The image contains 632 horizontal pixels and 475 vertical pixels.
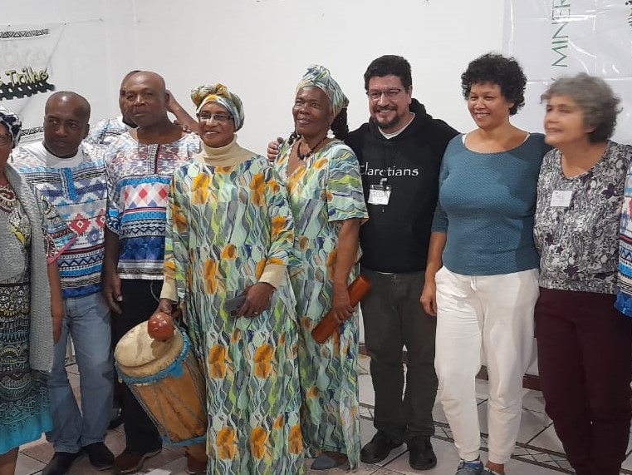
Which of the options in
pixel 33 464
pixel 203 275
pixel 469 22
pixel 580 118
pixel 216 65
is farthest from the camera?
pixel 216 65

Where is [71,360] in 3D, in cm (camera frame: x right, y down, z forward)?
(-165, 83, 471)

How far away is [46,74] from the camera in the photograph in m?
5.11

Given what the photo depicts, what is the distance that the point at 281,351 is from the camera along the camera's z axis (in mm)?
2703

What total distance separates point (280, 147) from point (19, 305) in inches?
48.3

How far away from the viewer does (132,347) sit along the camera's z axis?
261 centimetres

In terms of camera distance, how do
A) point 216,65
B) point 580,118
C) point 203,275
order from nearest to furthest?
1. point 580,118
2. point 203,275
3. point 216,65

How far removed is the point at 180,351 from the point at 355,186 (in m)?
0.92

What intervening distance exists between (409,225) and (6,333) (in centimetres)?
154

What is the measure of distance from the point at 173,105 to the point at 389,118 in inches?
60.1

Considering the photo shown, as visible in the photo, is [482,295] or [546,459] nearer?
[482,295]

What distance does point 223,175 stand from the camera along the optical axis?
102 inches

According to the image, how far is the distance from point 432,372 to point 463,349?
341 mm

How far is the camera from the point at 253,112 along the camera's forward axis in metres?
4.99

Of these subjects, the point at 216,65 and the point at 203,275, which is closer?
the point at 203,275

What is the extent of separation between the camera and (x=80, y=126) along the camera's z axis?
2898mm

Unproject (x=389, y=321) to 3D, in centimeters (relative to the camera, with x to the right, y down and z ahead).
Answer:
(32, 36, 294)

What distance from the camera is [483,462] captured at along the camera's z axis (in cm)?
299

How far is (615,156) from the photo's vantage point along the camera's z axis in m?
2.23

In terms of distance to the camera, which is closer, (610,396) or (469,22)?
(610,396)

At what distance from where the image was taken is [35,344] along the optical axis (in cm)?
249

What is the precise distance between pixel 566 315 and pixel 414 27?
2.37 m

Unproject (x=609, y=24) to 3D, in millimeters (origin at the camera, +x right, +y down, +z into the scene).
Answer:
(1444, -1044, 3349)
